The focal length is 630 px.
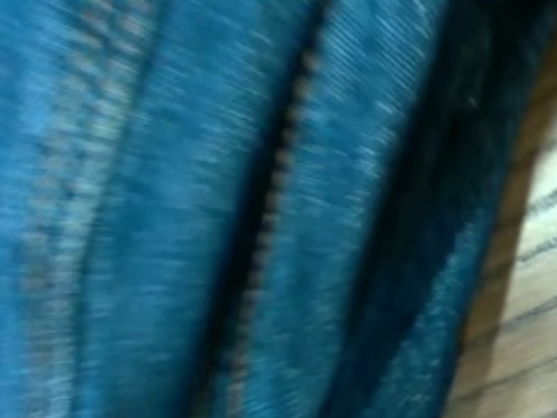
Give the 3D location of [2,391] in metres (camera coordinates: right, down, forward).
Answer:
(-0.055, 0.036, 0.128)

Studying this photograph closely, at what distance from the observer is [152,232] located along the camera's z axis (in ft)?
0.325

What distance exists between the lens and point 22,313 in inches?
4.65

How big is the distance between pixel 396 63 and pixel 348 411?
0.062 metres

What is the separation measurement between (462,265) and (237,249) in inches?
1.69

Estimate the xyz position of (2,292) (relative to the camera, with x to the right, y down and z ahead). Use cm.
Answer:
(-5.1, 1.6, 12.2)

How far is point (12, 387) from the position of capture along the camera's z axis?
12.6 cm

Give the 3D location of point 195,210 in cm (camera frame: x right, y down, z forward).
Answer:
(-1.2, 0.0, 9.5)

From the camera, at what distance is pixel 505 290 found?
125 mm

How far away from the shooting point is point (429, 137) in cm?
9.4

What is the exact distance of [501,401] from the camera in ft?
0.416

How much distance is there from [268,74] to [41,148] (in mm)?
43

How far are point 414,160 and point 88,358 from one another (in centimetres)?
6.6

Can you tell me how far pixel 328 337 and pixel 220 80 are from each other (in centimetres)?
4.2

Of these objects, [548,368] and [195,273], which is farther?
[548,368]

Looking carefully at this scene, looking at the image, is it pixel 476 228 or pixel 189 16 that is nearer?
pixel 189 16

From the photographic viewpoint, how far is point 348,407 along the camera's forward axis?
0.112 metres

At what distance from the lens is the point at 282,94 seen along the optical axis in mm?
87

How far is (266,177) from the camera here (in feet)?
0.297

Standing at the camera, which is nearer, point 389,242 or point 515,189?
point 389,242

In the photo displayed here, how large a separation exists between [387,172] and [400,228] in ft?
0.048
